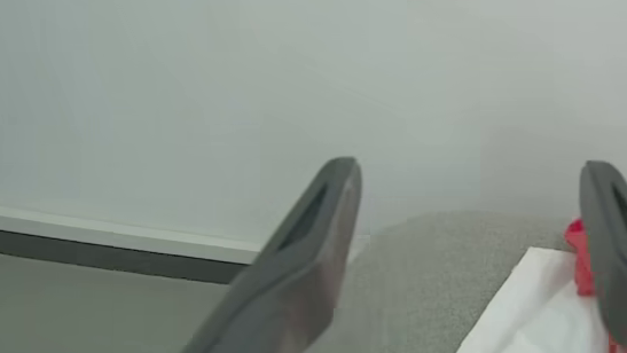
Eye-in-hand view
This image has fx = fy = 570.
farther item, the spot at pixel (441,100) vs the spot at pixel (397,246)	spot at pixel (441,100)
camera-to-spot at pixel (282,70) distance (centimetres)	60.7
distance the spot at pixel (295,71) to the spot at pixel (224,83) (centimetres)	7.5
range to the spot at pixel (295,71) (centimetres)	60.5
